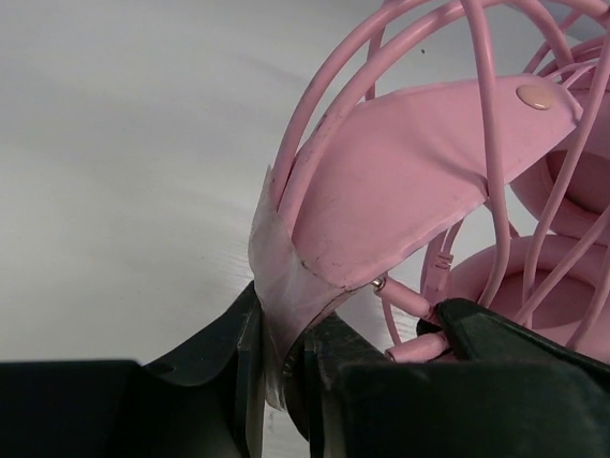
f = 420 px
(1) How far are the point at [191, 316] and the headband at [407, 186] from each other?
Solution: About 21.2 cm
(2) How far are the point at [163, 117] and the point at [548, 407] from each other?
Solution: About 33.9 cm
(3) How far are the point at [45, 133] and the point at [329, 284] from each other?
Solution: About 28.4 cm
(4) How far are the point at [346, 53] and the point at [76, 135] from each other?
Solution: About 24.4 cm
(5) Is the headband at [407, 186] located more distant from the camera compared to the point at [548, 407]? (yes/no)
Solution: Yes
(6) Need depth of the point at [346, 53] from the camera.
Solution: About 13.7 cm
